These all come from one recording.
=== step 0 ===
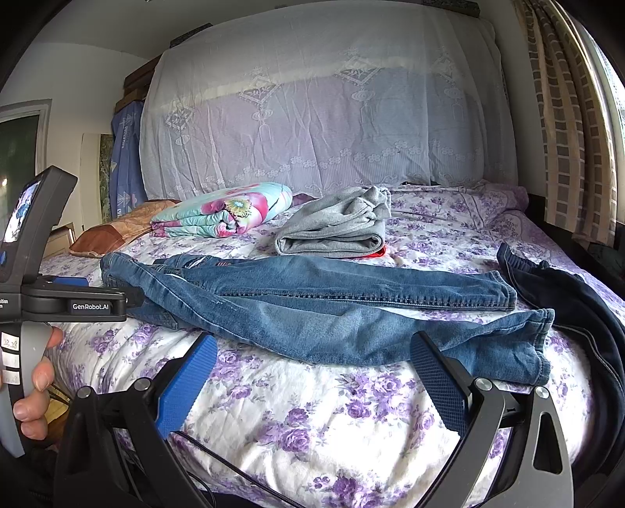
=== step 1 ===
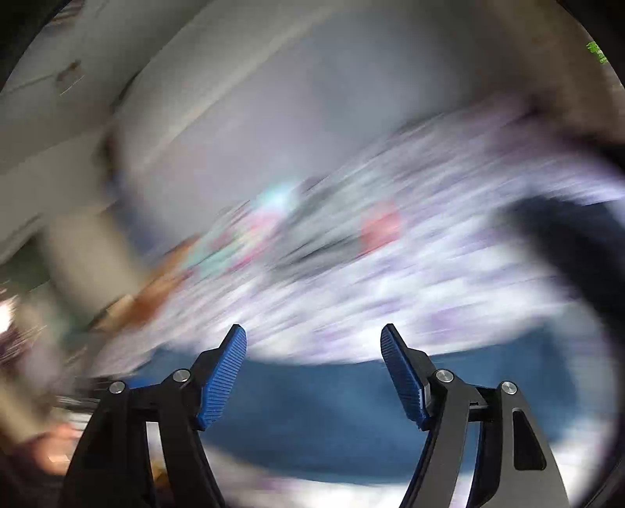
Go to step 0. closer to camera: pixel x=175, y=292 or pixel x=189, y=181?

Pixel x=175, y=292 is in front.

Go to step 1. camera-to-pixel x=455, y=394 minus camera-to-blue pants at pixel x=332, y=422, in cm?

My estimate is -12.8 cm.

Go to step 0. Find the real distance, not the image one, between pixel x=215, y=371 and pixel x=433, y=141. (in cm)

Best guess: 97.6 cm.

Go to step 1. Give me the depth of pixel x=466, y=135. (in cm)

Somewhere near 52.3 cm.

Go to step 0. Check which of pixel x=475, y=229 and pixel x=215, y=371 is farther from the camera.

That's pixel x=475, y=229.

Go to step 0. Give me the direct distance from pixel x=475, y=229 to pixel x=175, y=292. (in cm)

Approximately 83.2 cm.

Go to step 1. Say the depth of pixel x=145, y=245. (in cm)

About 142.6 cm from the camera.

